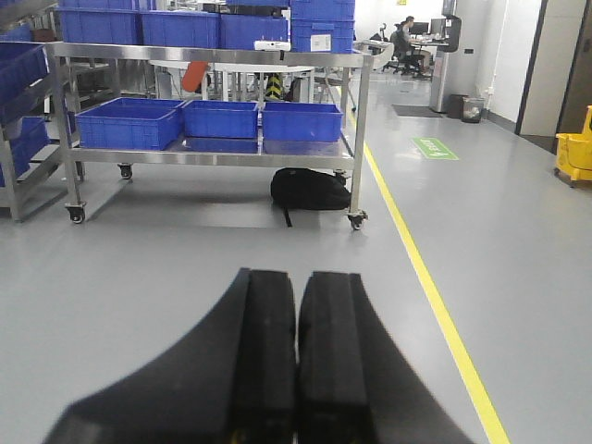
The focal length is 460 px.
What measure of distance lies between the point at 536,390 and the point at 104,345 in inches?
52.82

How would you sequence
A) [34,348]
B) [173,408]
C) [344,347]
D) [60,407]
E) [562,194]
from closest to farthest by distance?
1. [173,408]
2. [344,347]
3. [60,407]
4. [34,348]
5. [562,194]

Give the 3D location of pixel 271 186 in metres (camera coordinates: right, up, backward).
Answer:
(-0.105, 0.084, -2.679)

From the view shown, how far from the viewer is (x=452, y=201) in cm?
284.6

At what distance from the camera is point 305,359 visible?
0.081 metres

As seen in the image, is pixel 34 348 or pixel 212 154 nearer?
pixel 34 348

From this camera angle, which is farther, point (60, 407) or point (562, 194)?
point (562, 194)

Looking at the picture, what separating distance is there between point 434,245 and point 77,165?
2.114 meters

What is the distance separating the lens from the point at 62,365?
54.56 inches

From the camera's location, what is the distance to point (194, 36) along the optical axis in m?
2.148

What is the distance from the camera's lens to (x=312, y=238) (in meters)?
2.264

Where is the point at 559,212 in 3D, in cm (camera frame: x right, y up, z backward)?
(160.3, -7.0, -275.3)

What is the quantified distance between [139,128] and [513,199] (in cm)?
229.4

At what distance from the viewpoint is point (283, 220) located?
2.444 meters

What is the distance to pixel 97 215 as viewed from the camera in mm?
2411

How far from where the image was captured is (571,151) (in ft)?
10.648

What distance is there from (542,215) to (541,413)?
5.491 ft

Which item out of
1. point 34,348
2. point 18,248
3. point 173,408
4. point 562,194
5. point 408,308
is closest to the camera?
point 173,408

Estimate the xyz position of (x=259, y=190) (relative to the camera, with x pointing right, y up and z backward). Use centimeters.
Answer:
(-18.8, 6.7, -286.1)

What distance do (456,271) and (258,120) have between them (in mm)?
1543

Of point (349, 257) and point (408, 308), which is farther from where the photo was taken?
point (349, 257)

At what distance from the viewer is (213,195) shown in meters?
2.744

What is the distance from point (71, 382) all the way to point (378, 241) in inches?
57.61
